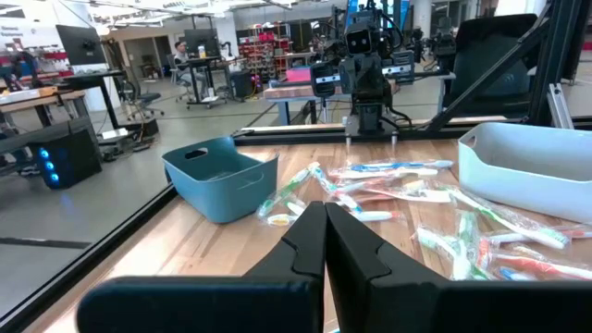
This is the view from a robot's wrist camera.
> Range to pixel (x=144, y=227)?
about 0.47 m
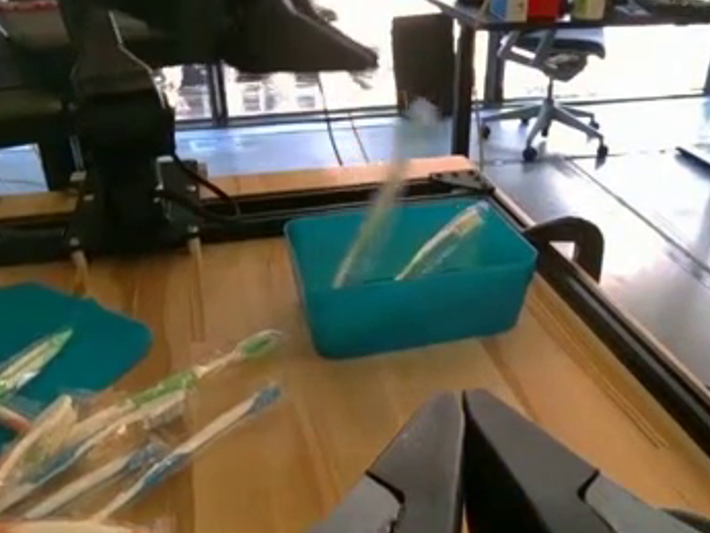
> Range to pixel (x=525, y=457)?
about 0.08 m
